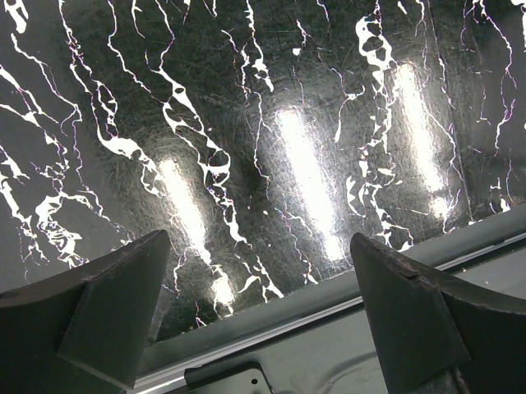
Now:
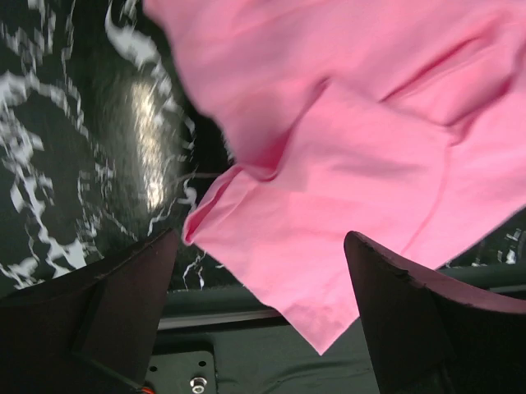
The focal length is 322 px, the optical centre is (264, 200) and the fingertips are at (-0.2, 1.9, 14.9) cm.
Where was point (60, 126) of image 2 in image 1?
[88, 219]
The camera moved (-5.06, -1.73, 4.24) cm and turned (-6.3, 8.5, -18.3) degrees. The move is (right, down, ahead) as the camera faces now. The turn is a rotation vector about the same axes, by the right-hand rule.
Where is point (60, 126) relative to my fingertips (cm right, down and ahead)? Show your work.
Match in image 1: (88, 219)
Lens distortion: small
Corrected for the turn = (88, 219) rotated by (6.3, -8.5, 18.3) degrees = (28, 114)
Shift in x = 28 − 60 = -32 px
Pixels from centre = 28 − 264 = -236 px
Depth = (focal length × move right − pixels from centre × move ahead) / shift = (322 × (-5.06) − (-236) × 4.24) / (-32) = (-1629.32 − (-1000.64)) / (-32) = -628.68 / (-32) = 19.6 cm
Right of the camera ≈ -12.6 cm
Down from the camera ≈ -4.6 cm
Offset = (right, down, depth) − fingertips = (-12.6, -4.6, 19.6) − (-0.2, 1.9, 14.9) = (-12.4, -6.5, 4.7) cm
Would the fingertips close on that exact spot? no
